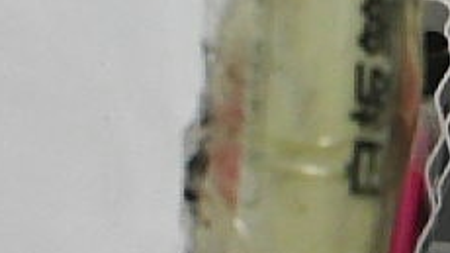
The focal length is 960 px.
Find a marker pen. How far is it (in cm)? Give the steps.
Position in the image: (306, 57)
Endpoints: (198, 185), (386, 209)
Size in pixels = √((386 - 198)² + (209 - 185)²) = 190 px
Real size ≈ 1.9 cm
Depth = focal length × real size / size in pixels = 960 × 1.9 / 190 = 9.6 cm
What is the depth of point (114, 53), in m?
0.244
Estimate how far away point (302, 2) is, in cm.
8.7
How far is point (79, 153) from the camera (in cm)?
22.9
